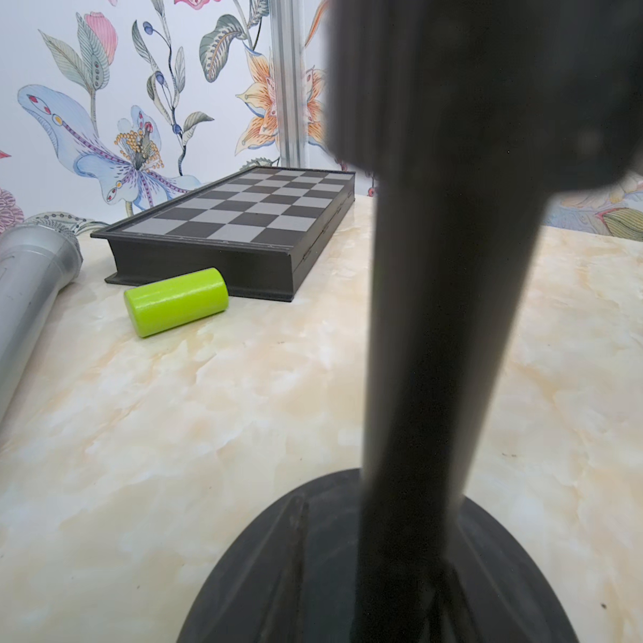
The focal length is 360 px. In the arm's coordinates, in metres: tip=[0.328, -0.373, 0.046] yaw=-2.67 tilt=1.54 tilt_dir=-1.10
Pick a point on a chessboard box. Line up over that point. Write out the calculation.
Chessboard box: pixel (262, 271)
Where the gripper would land: (362, 607)
Gap right in the image ≈ -0.078 m
Gap up in the image ≈ 0.196 m
Image right, in the arm's axes = (cos(yaw), sin(yaw)) = (cos(-2.67), sin(-2.67)) = (-0.891, -0.454)
Image up, in the arm's axes = (-sin(yaw), cos(yaw)) = (0.454, -0.891)
Move = gap right × image right + gap up × image up = -0.078 × (-0.891, -0.454) + 0.196 × (0.454, -0.891) = (0.158, -0.139) m
New position = tip + move = (0.328, -0.373) + (0.158, -0.139) = (0.486, -0.512) m
Distance to move = √(0.158² + (-0.139)²) = 0.210 m
Lined up before the move (within 0.02 m)? 0.210 ≥ 0.02, so no
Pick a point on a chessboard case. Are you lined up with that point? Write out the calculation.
Chessboard case: pixel (159, 248)
Where the gripper would land: (362, 607)
Gap right in the image ≈ -0.157 m
Gap up in the image ≈ 0.203 m
Image right, in the arm's axes = (cos(yaw), sin(yaw)) = (cos(-2.67), sin(-2.67)) = (-0.891, -0.454)
Image up, in the arm's axes = (-sin(yaw), cos(yaw)) = (0.454, -0.891)
Move = gap right × image right + gap up × image up = -0.157 × (-0.891, -0.454) + 0.203 × (0.454, -0.891) = (0.232, -0.110) m
New position = tip + move = (0.328, -0.373) + (0.232, -0.110) = (0.560, -0.483) m
Distance to move = √(0.232² + (-0.110)²) = 0.257 m
Lined up (within 0.02 m)? 0.257 ≥ 0.02, so no
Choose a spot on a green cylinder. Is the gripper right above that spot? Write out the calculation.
Green cylinder: pixel (166, 304)
Where the gripper would land: (362, 607)
Gap right in the image ≈ -0.126 m
Gap up in the image ≈ 0.143 m
Image right, in the arm's axes = (cos(yaw), sin(yaw)) = (cos(-2.67), sin(-2.67)) = (-0.891, -0.454)
Image up, in the arm's axes = (-sin(yaw), cos(yaw)) = (0.454, -0.891)
Move = gap right × image right + gap up × image up = -0.126 × (-0.891, -0.454) + 0.143 × (0.454, -0.891) = (0.177, -0.070) m
New position = tip + move = (0.328, -0.373) + (0.177, -0.070) = (0.505, -0.443) m
Distance to move = √(0.177² + (-0.070)²) = 0.190 m
Lined up (within 0.02 m)? 0.190 ≥ 0.02, so no
